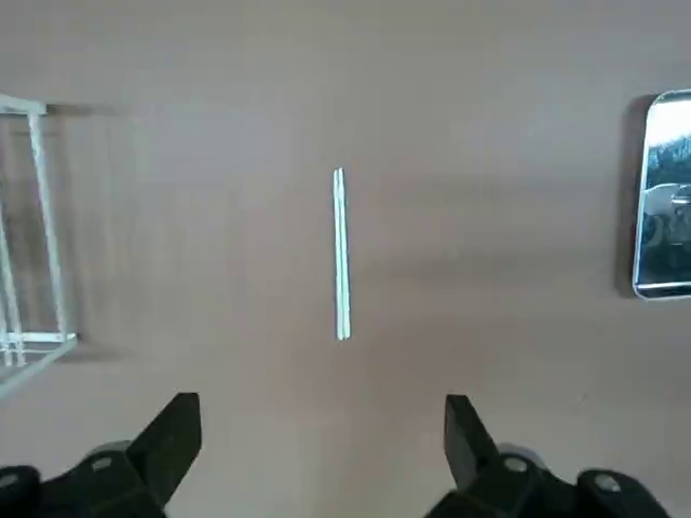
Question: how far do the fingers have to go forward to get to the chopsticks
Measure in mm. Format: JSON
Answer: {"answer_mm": 403}

